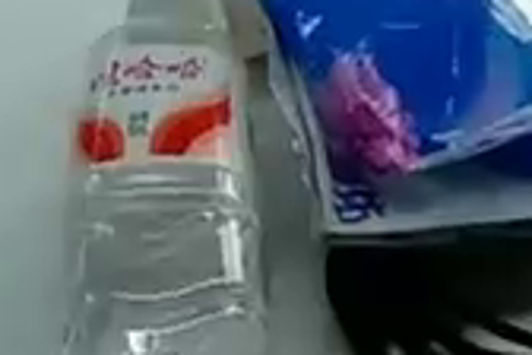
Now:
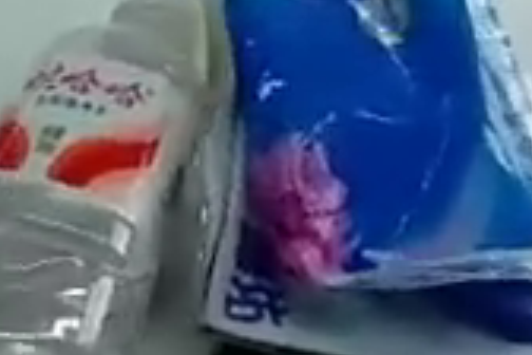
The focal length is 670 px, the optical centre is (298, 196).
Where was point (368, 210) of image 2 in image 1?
[418, 105]
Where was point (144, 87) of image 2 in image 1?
[198, 58]
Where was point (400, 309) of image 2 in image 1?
[464, 179]
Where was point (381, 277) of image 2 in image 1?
[452, 152]
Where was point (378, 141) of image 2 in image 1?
[406, 45]
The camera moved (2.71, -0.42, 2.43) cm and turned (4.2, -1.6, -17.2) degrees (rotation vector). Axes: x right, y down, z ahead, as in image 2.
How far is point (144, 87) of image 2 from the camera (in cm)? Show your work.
In image 1: (198, 58)
Lens distortion: small
With the camera's turn undone = (198, 58) rotated by (-4.2, 1.6, 17.2) degrees = (255, 88)
Parallax in x = 255 − 144 = 111 px
Pixels from centre = 255 − 298 = -43 px
Depth = (focal length × move right − pixels from centre × move ahead) / parallax = (670 × 2.71 − (-43) × 2.43) / 111 = (1815.7 − (-104.49)) / 111 = 1920.19 / 111 = 17.3 cm
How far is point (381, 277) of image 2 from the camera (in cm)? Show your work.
In image 1: (452, 152)
Lens distortion: small
With the camera's turn undone = (452, 152) rotated by (-4.2, 1.6, 17.2) degrees = (470, 251)
Parallax in x = 470 − 381 = 89 px
Pixels from centre = 470 − 298 = 172 px
Depth = (focal length × move right − pixels from centre × move ahead) / parallax = (670 × 2.71 − 172 × 2.43) / 89 = (1815.7 − 417.96) / 89 = 1397.74 / 89 = 15.7 cm
